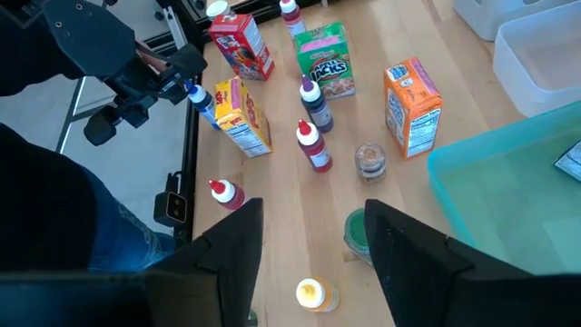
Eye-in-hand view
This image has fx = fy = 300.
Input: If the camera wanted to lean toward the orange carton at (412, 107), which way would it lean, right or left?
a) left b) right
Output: b
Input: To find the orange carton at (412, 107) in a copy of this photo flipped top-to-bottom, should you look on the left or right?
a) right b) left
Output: a
